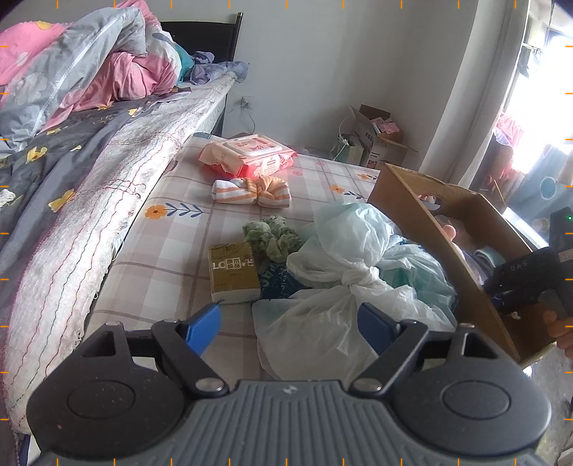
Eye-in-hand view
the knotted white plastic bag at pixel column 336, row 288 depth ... 24.1 centimeters
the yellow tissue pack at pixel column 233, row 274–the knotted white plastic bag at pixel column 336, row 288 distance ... 11.8 centimeters
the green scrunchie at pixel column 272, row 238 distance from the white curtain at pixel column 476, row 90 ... 183.5 centimeters
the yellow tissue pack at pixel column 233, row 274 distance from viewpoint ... 29.3 centimeters
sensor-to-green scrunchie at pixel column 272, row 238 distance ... 34.0 centimeters
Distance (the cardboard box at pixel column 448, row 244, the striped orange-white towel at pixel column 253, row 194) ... 30.6 centimeters
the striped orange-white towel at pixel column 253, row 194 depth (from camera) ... 43.4 centimeters
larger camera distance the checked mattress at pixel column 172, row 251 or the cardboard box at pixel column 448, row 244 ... The checked mattress
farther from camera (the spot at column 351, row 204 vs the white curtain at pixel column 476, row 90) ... The white curtain at pixel column 476, row 90
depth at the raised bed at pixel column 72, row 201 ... 27.4 centimeters
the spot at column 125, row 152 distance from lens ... 43.2 centimeters
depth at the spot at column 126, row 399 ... 4.7 centimeters
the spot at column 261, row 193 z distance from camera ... 43.8 centimeters
